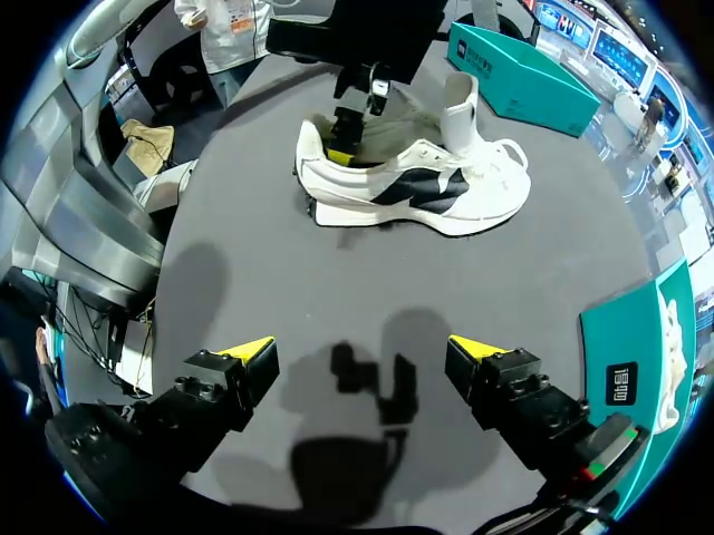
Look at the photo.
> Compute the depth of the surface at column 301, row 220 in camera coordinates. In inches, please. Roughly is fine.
11 inches.
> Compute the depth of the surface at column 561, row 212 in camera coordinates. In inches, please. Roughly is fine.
11 inches.
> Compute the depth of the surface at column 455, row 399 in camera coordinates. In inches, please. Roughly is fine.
8 inches.
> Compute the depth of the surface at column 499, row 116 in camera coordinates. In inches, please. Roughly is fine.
15 inches.
